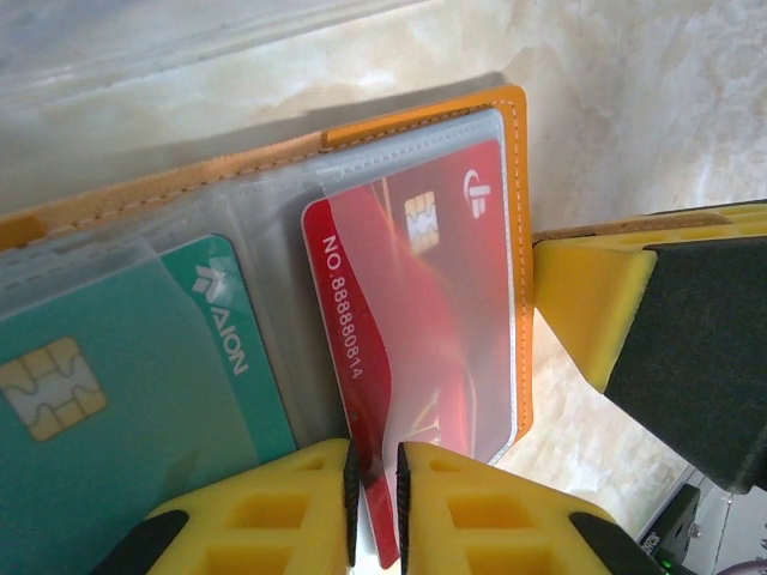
If this image were rotated a full 360 degrees, on which side of the red credit card at column 420, row 325 would the sleeved teal credit card at column 133, row 397 be, right or left?
A) left B) right
A) left
If I tell someone to run a cable straight from the camera to one object, which needs more cable, the red credit card at column 420, row 325 or the sleeved teal credit card at column 133, row 397?
A) the red credit card B) the sleeved teal credit card
A) the red credit card
Someone named the side of the sleeved teal credit card at column 133, row 397 that the red credit card at column 420, row 325 is on and got it wrong. Which side did they name, right or left?
A) left B) right
A) left
If a flash went off at the camera, which object would its light reach last, the red credit card at column 420, row 325 or the sleeved teal credit card at column 133, row 397?
A) the red credit card B) the sleeved teal credit card
A) the red credit card
